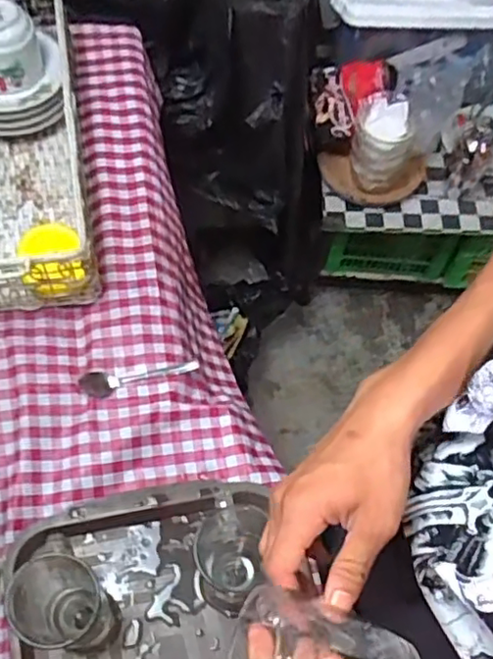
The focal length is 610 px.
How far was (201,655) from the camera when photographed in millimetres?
546

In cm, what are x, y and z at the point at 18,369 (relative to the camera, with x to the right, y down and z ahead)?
(-24.6, 4.7, 65.8)

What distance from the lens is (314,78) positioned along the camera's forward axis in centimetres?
128.4

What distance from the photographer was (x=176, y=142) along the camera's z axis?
1113 millimetres

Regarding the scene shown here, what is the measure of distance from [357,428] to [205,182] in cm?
90.2

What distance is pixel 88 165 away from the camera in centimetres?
81.2

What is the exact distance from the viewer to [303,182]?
1373 millimetres

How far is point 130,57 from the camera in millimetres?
928

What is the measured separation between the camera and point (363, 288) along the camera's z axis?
5.507ft

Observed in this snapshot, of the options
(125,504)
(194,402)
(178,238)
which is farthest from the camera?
(178,238)

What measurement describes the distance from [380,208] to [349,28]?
0.304 meters

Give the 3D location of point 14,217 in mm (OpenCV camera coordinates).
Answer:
(-273, -120, 761)

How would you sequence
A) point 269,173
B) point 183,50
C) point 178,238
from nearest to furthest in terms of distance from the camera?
point 178,238, point 183,50, point 269,173

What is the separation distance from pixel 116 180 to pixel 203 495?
16.06 inches

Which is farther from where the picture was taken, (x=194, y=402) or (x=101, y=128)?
(x=101, y=128)

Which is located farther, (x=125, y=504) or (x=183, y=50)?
(x=183, y=50)

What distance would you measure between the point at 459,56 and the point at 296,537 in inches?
48.95

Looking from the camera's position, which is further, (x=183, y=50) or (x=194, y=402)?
(x=183, y=50)

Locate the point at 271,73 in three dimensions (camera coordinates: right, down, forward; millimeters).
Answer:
(33, -366, 1067)

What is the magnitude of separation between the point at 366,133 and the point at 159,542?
0.883 m

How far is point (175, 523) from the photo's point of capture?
61.0 centimetres

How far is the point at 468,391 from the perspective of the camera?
0.366m

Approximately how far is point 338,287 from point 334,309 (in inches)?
2.41
